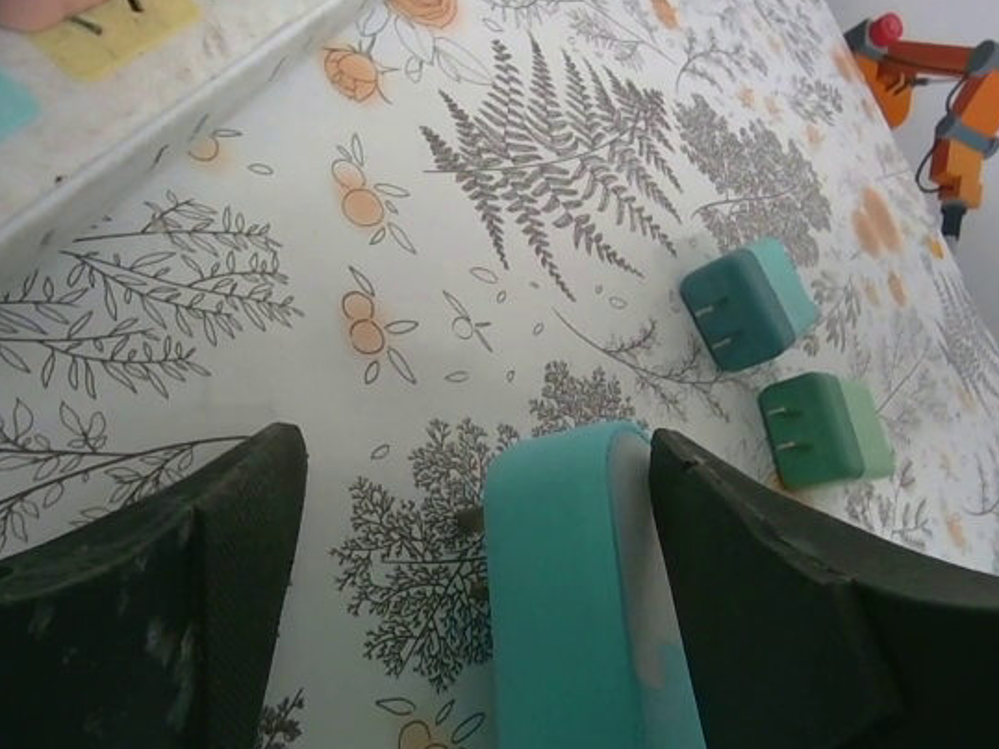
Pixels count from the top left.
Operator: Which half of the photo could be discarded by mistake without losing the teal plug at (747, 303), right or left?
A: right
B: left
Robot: B
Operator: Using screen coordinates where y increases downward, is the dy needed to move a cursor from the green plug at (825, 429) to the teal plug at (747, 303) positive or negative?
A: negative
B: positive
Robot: A
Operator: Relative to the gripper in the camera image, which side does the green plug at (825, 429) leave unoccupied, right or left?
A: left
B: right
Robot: A
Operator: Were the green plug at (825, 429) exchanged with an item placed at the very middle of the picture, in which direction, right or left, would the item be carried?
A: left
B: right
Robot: B
